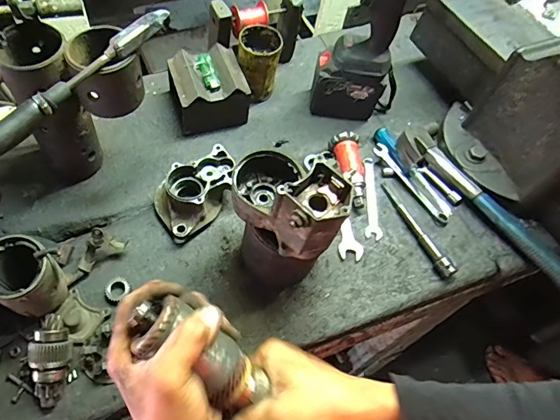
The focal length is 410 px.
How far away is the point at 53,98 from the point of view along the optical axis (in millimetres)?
434

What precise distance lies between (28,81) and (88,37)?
0.10 m

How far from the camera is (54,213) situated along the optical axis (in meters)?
0.62

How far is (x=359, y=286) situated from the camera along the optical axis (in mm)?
641

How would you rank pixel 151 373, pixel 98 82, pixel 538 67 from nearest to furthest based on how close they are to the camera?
pixel 151 373 < pixel 98 82 < pixel 538 67

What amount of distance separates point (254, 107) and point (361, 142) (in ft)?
0.69

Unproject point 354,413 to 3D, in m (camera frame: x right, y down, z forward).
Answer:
(0.053, 0.153, 0.319)

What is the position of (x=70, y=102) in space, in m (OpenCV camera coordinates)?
(-0.292, -0.150, 0.543)

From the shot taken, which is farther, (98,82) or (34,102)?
(98,82)

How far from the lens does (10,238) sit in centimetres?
47.3

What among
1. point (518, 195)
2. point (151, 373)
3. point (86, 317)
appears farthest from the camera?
point (518, 195)

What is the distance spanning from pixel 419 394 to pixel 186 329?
0.609 ft

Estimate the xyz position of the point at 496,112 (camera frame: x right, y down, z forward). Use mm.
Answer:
(334, -152, 719)

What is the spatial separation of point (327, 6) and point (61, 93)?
80.0 centimetres

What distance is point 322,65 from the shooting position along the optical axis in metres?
0.75

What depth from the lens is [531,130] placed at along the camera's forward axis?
677 millimetres

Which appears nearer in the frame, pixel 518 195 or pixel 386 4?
pixel 386 4

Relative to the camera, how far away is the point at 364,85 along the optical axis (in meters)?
0.75

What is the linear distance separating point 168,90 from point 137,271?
0.38 metres

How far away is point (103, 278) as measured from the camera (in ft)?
1.92

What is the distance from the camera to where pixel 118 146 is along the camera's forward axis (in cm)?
70.1

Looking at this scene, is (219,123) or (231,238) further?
(219,123)

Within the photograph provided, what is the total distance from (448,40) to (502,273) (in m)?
0.41
